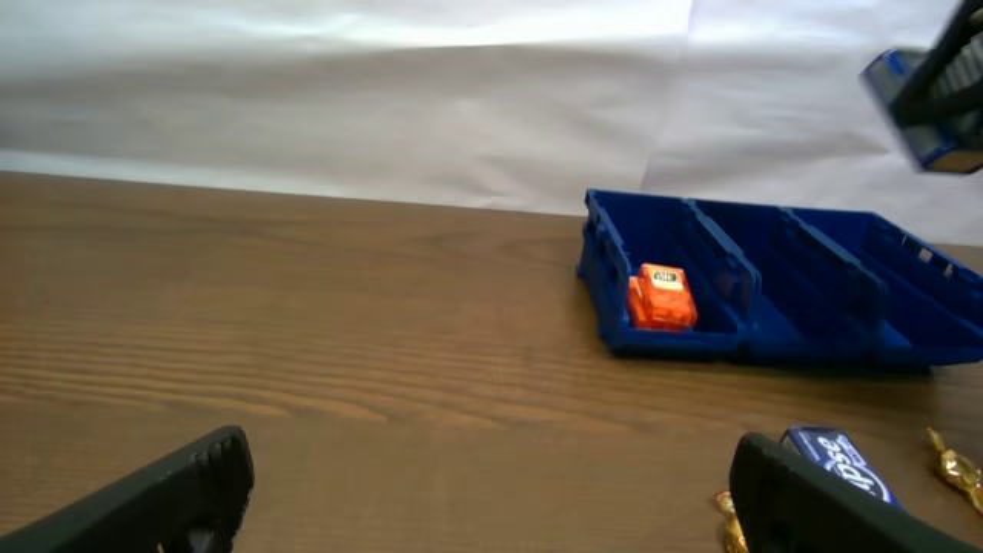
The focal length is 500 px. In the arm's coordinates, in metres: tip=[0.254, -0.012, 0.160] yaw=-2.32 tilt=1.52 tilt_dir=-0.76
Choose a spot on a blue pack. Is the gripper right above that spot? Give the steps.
Blue pack: at (837, 460)
Where the gripper would land: below the image
Gap right in the image ~ 0.216 m
Gap up in the image ~ 0.145 m
Image right, in the arm's axes = (cos(yaw), sin(yaw)) = (cos(-2.32), sin(-2.32)) = (-0.681, -0.732)
Image up, in the arm's axes = (-sin(yaw), cos(yaw)) = (0.732, -0.681)
Move = gap right * image right + gap up * image up = 0.216 * (-0.681, -0.732) + 0.145 * (0.732, -0.681) = (-0.041, -0.257) m
New position = tip + move = (0.254, -0.012) + (-0.041, -0.257) = (0.213, -0.269) m
Distance to move = sqrt((-0.041)**2 + (-0.257)**2) = 0.260 m
Lined up (within 0.02 m)? 0.260 >= 0.02, so no
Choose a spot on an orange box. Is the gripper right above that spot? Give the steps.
Orange box: at (661, 297)
Where the gripper would land: below the image
Gap right in the image ~ 0.138 m
Gap up in the image ~ 0.274 m
Image right, in the arm's axes = (cos(yaw), sin(yaw)) = (cos(-2.32), sin(-2.32)) = (-0.681, -0.732)
Image up, in the arm's axes = (-sin(yaw), cos(yaw)) = (0.732, -0.681)
Move = gap right * image right + gap up * image up = 0.138 * (-0.681, -0.732) + 0.274 * (0.732, -0.681) = (0.107, -0.288) m
New position = tip + move = (0.254, -0.012) + (0.107, -0.288) = (0.361, -0.300) m
Distance to move = sqrt(0.107**2 + (-0.288)**2) = 0.307 m
Lined up (within 0.02 m)? 0.307 >= 0.02, so no
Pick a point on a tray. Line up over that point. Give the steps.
Tray: at (860, 292)
Where the gripper would land: below the image
Gap right in the image ~ 0.287 m
Gap up in the image ~ 0.275 m
Image right, in the arm's axes = (cos(yaw), sin(yaw)) = (cos(-2.32), sin(-2.32)) = (-0.681, -0.732)
Image up, in the arm's axes = (-sin(yaw), cos(yaw)) = (0.732, -0.681)
Move = gap right * image right + gap up * image up = 0.287 * (-0.681, -0.732) + 0.275 * (0.732, -0.681) = (0.006, -0.397) m
New position = tip + move = (0.254, -0.012) + (0.006, -0.397) = (0.260, -0.409) m
Distance to move = sqrt(0.006**2 + (-0.397)**2) = 0.397 m
Already lined up (within 0.02 m)? 0.397 >= 0.02, so no
